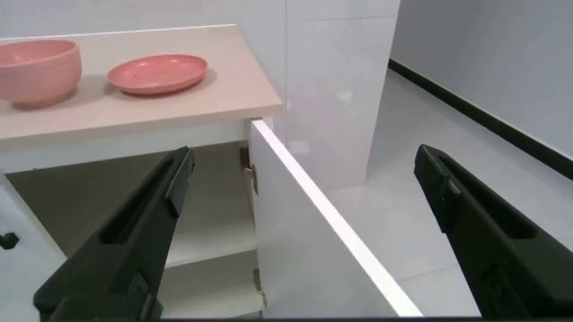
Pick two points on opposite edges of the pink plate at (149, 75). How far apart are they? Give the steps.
True span ≈ 16.0 cm
Edge pixels: (110, 80), (206, 69)
Span in pixels = √((206 - 110)² + (80 - 69)²) = 97 px
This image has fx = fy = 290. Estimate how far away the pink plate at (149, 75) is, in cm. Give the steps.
Distance from the camera = focal length × true span / span in pixels = 290 × 16.0 / 97 = 47.8 cm
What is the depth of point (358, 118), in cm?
125.4
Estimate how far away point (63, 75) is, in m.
0.436
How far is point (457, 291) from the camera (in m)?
0.990
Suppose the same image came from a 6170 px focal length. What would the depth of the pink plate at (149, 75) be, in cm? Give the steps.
Distance from the camera = focal length × true span / span in pixels = 6170 × 16.0 / 97 = 1017.7 cm
